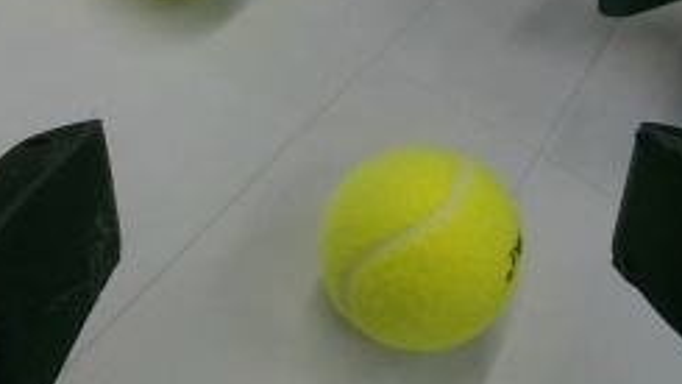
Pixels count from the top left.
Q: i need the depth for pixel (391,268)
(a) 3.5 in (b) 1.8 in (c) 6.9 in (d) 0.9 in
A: c
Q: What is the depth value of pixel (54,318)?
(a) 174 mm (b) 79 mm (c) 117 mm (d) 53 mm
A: b
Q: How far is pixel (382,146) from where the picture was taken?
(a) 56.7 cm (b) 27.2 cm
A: b
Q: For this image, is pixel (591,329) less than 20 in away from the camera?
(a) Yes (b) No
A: a
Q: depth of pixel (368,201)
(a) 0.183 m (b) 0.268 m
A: a
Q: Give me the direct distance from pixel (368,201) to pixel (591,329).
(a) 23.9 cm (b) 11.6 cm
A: b
